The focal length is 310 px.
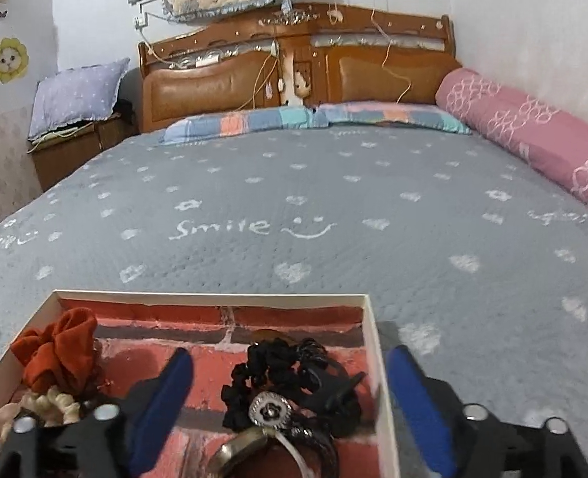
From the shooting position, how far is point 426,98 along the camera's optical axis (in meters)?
1.39

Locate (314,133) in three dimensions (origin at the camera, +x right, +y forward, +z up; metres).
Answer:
(0.073, 1.072, 0.374)

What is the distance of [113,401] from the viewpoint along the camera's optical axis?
19.4cm

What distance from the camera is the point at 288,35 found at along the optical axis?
145.3cm

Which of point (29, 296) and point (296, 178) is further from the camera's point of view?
point (296, 178)

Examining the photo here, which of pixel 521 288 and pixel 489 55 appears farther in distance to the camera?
pixel 489 55

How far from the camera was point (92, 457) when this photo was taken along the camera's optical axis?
5.0 cm

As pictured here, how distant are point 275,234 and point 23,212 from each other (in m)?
0.81

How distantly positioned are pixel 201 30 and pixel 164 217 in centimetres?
151.7

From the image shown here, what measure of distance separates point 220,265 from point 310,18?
162.8 centimetres

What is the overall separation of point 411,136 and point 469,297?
877 millimetres

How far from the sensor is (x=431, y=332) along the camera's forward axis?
24.9 cm

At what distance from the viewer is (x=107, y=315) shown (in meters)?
0.28

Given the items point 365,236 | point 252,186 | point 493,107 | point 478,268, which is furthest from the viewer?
point 493,107

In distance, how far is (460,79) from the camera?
118.5 cm

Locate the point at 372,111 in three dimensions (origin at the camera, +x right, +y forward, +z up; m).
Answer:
(0.327, 1.219, 0.540)

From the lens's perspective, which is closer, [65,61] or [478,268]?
[478,268]

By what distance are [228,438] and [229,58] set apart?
173.5 centimetres

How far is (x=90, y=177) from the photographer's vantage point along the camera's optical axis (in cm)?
86.8

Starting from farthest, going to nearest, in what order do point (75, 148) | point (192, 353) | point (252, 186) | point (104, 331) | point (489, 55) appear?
point (75, 148) > point (489, 55) > point (252, 186) > point (104, 331) > point (192, 353)

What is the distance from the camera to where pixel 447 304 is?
10.89 inches

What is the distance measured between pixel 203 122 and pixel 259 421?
4.176 ft

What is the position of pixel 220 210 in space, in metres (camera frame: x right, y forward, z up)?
(-0.121, 0.513, 0.048)
